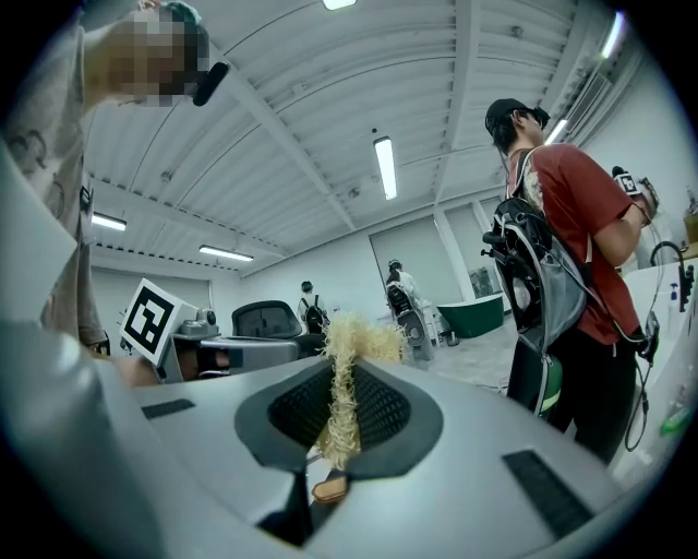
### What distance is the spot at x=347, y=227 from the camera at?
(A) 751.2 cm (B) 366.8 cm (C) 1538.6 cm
B

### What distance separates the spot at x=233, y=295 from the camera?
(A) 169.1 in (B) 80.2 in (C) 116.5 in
A

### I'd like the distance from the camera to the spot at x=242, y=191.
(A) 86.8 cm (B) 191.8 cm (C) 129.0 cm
B

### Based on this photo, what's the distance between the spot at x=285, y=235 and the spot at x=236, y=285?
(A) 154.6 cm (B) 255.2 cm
B

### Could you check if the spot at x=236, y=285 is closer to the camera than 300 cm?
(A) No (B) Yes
A

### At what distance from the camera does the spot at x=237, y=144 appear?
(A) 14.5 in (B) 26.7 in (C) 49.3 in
C

